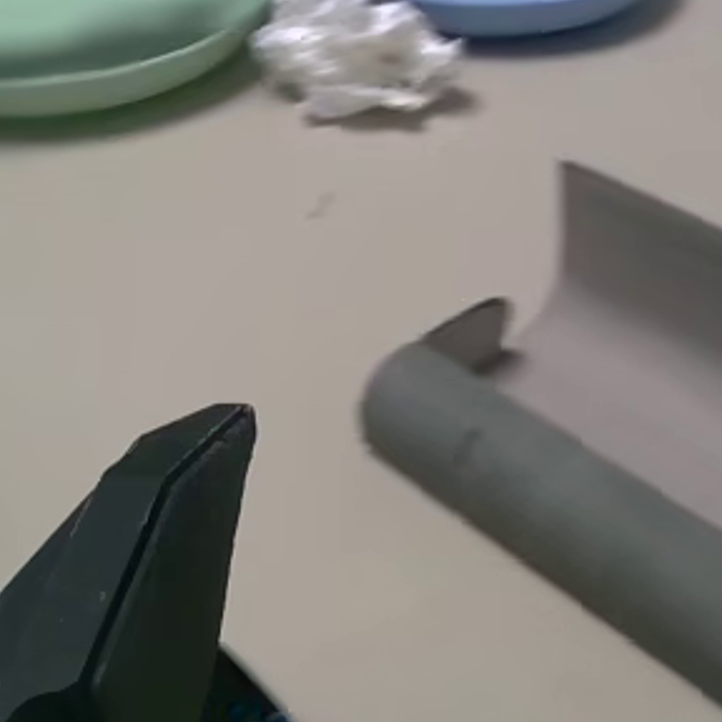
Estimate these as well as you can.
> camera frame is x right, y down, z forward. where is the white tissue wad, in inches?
(-0.9, -4.7, 15.2)
